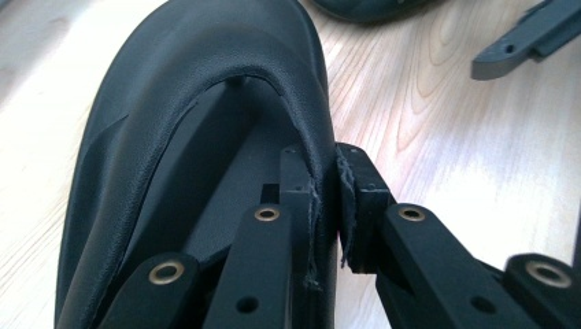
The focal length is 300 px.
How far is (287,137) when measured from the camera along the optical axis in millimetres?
133

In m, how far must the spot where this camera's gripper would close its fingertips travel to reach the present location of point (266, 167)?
0.032

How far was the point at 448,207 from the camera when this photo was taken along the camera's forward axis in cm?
18.4

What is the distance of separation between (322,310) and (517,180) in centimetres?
18.3

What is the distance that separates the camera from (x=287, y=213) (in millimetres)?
74

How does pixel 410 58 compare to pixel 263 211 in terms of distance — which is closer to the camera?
pixel 263 211

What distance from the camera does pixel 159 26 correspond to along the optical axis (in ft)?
0.482

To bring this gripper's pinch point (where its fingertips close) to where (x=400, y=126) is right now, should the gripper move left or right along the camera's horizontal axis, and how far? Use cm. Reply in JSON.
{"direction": "right", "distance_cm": 6.3}

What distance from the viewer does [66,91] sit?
0.557 feet

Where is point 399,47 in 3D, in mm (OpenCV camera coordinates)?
(79, -85, 215)

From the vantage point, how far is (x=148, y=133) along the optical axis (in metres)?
0.085

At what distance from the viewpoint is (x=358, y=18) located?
20.5cm

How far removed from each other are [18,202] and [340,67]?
7.82 inches

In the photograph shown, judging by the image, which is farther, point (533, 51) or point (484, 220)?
point (484, 220)

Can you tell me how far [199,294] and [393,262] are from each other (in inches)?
1.75

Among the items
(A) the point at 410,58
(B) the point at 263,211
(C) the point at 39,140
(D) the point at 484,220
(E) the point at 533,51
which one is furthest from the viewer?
(A) the point at 410,58

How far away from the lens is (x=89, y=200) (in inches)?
5.59

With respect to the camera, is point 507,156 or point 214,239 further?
point 507,156

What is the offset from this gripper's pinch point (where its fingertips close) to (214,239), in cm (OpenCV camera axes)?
(-4.4, 3.2, 2.3)

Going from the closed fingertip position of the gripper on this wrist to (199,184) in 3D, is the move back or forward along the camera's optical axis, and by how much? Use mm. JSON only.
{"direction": "forward", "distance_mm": 27}

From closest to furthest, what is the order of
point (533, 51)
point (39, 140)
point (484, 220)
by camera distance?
point (533, 51) → point (39, 140) → point (484, 220)

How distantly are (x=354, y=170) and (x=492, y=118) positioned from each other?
0.585 feet

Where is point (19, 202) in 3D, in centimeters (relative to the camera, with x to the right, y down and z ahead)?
(-13.8, 1.9, 15.0)

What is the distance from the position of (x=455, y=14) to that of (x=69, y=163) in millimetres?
285

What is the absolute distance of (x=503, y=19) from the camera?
239 mm

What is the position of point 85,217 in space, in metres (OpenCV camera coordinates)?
(-0.097, 0.025, 0.139)
